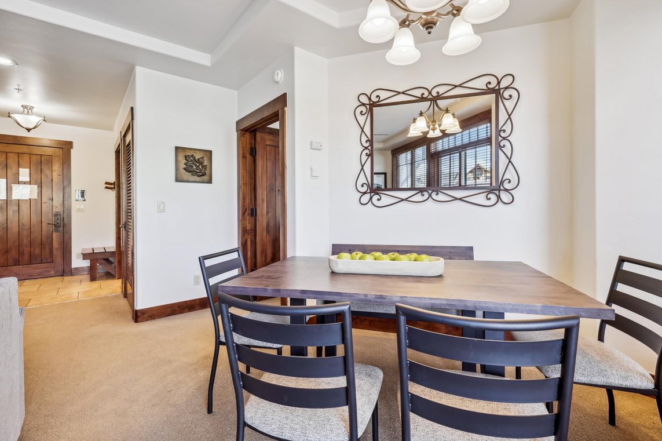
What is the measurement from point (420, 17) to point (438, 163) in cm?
125

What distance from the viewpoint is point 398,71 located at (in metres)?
2.71

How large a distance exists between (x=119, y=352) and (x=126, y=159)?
7.60 feet

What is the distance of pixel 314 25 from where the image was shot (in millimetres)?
2405

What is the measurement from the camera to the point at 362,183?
2843mm

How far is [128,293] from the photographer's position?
140 inches

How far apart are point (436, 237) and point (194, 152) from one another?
2707 millimetres

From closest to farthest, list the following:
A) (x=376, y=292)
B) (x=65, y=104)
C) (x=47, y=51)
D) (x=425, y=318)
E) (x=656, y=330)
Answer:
(x=425, y=318), (x=376, y=292), (x=656, y=330), (x=47, y=51), (x=65, y=104)

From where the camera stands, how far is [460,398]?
100cm

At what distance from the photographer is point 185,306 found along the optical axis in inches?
130

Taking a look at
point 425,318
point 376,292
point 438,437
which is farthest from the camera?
point 376,292

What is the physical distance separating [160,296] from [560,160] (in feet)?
12.6

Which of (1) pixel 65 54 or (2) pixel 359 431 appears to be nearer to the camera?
(2) pixel 359 431

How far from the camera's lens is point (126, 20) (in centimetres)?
251

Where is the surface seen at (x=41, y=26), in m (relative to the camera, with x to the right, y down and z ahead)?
(-2.26, -1.51, 2.38)

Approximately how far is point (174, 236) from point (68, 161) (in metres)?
3.50

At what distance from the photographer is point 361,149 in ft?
9.31

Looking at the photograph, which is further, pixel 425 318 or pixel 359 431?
pixel 359 431

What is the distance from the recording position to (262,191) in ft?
12.8

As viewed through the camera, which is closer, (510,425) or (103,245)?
(510,425)

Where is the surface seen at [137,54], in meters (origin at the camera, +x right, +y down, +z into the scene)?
(-1.79, -1.54, 2.81)

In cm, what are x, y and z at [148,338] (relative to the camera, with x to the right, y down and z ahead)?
(-159, 102, 266)

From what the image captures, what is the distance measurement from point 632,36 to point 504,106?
2.52 ft
